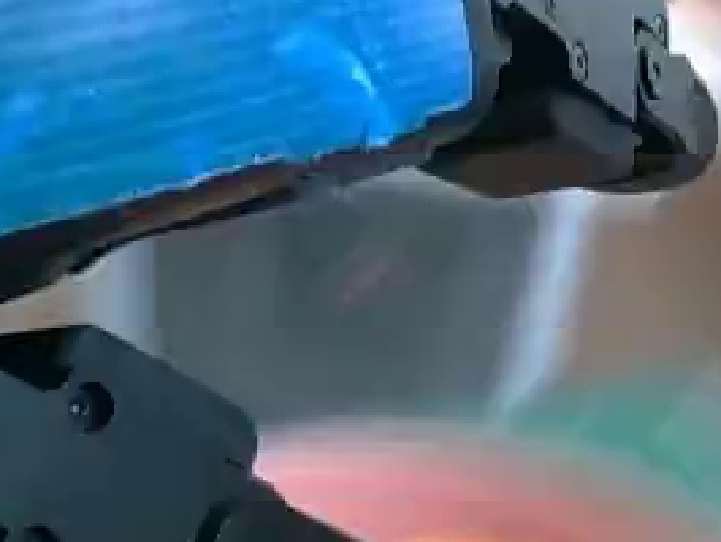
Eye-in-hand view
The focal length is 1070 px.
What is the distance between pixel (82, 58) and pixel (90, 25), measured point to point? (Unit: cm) around 0.2 centimeters
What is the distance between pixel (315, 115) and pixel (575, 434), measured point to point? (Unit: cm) around 48.6 centimeters
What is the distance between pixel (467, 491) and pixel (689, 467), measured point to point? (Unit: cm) around 27.5 centimeters
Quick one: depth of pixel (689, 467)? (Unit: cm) around 52.3 centimeters
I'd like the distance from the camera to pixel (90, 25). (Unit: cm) around 6.3 centimeters
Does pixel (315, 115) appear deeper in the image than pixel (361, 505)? no
